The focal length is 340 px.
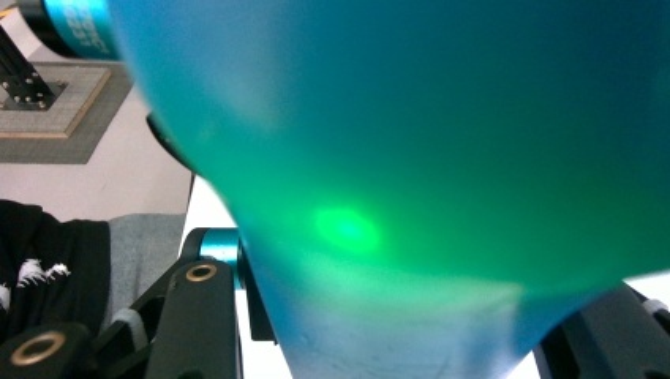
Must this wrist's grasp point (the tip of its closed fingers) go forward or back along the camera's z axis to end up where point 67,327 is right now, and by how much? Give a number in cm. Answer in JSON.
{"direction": "back", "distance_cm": 5.4}

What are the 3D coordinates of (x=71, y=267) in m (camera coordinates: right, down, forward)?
(-0.249, 0.075, 0.324)

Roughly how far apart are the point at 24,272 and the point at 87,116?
1.553m

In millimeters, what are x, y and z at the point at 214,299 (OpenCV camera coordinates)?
(-23, 21, 66)

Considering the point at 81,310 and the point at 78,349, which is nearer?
the point at 78,349

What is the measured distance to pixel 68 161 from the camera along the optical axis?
1365 mm

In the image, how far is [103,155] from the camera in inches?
54.04

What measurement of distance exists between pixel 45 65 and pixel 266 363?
227.2 centimetres

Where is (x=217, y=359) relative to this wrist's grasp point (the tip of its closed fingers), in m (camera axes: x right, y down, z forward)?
(-0.027, 0.020, -0.058)

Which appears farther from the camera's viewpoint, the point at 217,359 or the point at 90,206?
the point at 90,206

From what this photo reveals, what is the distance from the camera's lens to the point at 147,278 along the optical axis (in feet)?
1.093

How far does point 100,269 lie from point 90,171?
48.44 inches

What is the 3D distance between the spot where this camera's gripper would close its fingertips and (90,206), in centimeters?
140.6

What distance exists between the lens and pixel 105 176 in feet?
4.255

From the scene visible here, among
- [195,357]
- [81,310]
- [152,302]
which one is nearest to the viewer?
[195,357]

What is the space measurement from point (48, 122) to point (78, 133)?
0.466 ft

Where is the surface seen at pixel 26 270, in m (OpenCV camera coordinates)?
(-0.275, 0.073, 0.305)

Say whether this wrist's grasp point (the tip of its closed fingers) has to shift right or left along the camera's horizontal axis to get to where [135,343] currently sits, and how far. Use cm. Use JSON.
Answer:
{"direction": "left", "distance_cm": 4.9}

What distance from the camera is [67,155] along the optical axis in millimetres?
1393

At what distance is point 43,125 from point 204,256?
1.867 m

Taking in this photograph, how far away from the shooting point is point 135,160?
1.337 metres

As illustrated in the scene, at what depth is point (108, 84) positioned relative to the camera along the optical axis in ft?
5.540

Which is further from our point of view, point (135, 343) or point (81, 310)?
point (81, 310)

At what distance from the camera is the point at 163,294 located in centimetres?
7.5

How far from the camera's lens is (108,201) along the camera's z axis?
121.9cm

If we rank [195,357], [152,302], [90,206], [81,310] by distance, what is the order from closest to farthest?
[195,357] → [152,302] → [81,310] → [90,206]
